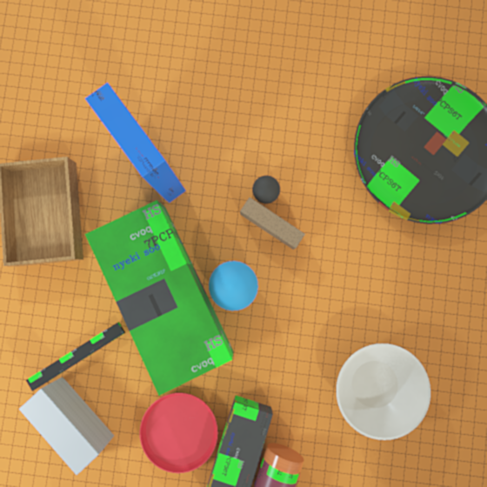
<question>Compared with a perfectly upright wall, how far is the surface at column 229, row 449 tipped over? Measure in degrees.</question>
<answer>90</answer>
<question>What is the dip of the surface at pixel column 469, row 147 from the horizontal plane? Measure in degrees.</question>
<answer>0</answer>
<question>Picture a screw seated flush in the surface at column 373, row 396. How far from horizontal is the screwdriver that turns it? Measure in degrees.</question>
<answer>90</answer>
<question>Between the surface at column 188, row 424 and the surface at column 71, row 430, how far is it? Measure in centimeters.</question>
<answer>15.2</answer>
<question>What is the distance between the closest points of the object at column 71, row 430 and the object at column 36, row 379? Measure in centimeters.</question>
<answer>0.5</answer>
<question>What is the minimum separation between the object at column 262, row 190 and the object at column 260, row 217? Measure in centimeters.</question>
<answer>0.5</answer>
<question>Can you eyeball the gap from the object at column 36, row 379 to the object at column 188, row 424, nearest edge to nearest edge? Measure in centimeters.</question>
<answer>10.1</answer>
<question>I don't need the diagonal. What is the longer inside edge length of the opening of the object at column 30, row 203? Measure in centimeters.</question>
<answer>13.4</answer>
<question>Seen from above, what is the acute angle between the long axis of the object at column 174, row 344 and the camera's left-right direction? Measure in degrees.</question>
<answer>64</answer>
